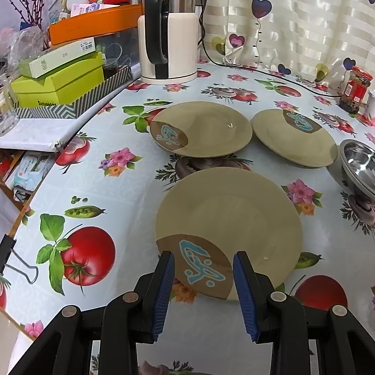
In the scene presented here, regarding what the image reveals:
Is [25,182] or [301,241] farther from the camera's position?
[25,182]

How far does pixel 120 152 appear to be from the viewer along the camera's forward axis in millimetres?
289

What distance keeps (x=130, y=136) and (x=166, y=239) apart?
191mm

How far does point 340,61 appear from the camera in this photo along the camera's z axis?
1.346ft

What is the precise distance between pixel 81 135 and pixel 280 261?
13.60 inches

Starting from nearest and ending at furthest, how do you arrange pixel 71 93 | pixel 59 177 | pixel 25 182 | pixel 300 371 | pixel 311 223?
pixel 300 371, pixel 311 223, pixel 59 177, pixel 71 93, pixel 25 182

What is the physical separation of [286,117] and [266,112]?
0.041 metres

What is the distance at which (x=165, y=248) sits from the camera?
0.183 meters

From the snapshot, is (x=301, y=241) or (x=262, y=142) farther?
(x=262, y=142)

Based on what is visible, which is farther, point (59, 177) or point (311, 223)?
point (59, 177)

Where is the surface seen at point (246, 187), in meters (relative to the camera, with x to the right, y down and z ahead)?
(0.067, 0.000, 0.231)

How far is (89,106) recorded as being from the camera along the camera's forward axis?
39.2 cm

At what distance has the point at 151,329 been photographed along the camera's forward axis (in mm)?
62

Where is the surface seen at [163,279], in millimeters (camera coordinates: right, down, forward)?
(-11, 41, 86)

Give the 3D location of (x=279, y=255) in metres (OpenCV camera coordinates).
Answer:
(0.088, 0.064, 0.179)

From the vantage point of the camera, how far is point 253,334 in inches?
2.42

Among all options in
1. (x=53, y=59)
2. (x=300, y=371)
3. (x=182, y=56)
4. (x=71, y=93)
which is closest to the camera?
(x=300, y=371)

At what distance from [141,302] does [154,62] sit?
1.394ft

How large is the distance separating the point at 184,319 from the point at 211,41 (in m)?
0.653

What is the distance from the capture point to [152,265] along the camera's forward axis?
185 millimetres

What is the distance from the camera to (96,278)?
0.574 feet

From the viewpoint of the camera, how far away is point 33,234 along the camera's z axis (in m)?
0.205

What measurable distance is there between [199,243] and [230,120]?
0.683 ft
